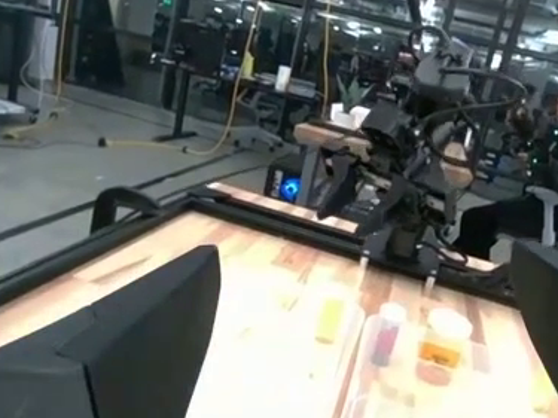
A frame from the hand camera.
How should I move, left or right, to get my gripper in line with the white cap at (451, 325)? Easy: right.
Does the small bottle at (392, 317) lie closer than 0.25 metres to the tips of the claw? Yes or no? No.
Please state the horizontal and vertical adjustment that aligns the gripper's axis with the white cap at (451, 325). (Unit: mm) It's 127 millimetres right and 258 millimetres down in the gripper's frame.
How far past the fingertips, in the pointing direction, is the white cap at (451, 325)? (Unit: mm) Approximately 324 millimetres.
